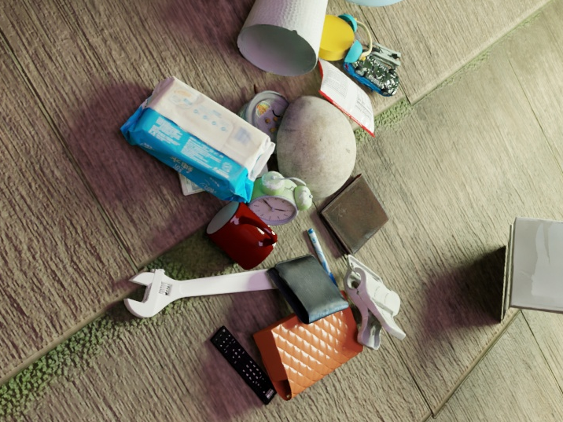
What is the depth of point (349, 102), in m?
1.241
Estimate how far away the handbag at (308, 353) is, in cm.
113.3
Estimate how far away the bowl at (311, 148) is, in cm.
118.0
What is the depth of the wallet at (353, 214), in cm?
126.4
